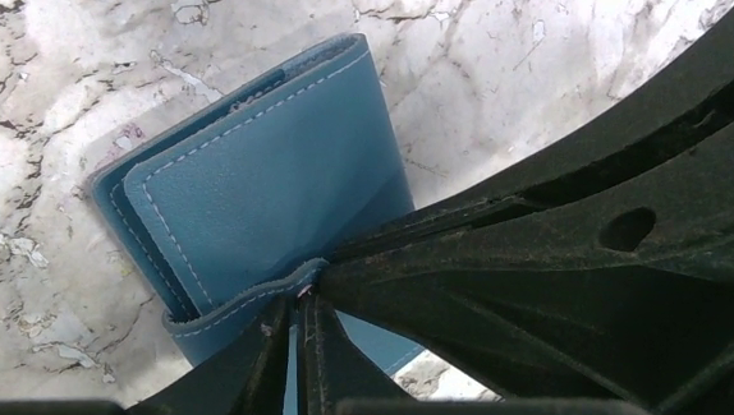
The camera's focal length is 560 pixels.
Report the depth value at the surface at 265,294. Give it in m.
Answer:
The depth is 0.140 m.
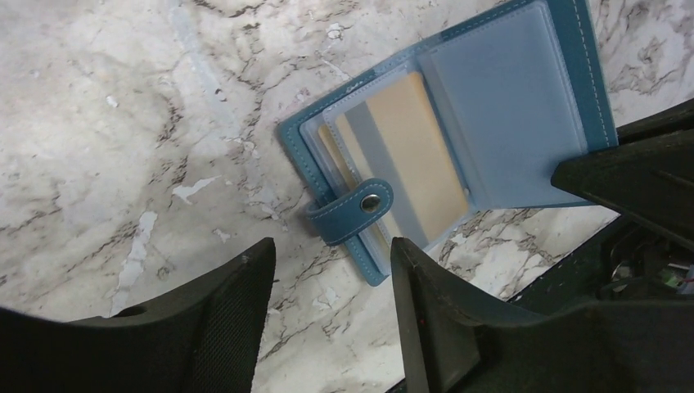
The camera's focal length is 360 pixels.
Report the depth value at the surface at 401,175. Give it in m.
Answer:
The depth is 0.181 m.
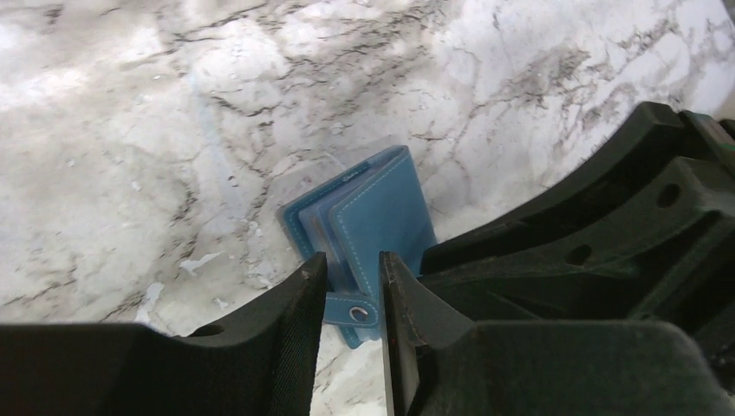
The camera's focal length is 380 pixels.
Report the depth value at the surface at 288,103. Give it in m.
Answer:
The depth is 0.186 m.
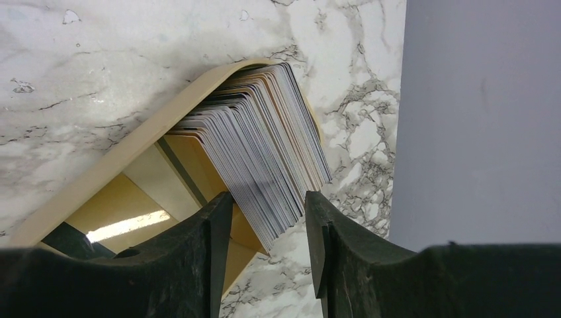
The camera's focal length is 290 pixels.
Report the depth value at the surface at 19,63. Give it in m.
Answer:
The depth is 0.130 m.
